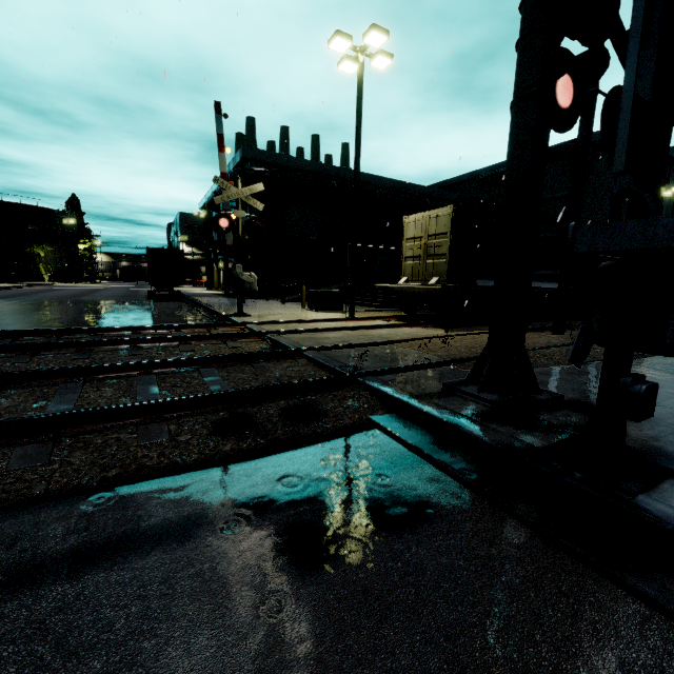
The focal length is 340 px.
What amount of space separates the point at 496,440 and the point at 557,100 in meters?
3.22

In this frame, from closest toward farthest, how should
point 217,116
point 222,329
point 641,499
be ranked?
point 641,499, point 222,329, point 217,116

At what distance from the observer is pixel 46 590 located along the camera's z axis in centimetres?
185

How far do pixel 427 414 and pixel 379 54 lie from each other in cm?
1406

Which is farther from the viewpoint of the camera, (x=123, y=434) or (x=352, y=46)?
(x=352, y=46)

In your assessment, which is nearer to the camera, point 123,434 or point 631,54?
point 631,54

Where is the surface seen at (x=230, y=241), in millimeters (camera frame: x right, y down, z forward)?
(-4019, -3584, 12672)

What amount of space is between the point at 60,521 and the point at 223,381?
9.80ft

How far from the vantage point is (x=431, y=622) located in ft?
5.68

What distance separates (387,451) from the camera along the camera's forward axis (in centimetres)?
349

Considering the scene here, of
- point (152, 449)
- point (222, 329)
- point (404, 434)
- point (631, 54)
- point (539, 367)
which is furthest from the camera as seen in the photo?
point (222, 329)

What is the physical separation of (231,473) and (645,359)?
31.7 ft

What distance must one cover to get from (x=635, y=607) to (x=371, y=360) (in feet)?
15.6

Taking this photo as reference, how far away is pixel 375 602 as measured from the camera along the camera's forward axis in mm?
1829

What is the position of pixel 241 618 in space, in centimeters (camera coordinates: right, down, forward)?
(-49, 144, 172)

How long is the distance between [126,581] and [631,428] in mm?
4673

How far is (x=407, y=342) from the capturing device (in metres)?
8.24

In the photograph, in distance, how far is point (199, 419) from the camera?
12.5 feet

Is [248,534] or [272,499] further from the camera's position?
[272,499]

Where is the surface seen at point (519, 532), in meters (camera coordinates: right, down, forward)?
(1.30, 1.38, 2.39)

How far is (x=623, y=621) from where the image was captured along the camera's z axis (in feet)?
5.79

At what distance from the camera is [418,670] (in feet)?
4.97

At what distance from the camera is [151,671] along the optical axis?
4.86ft
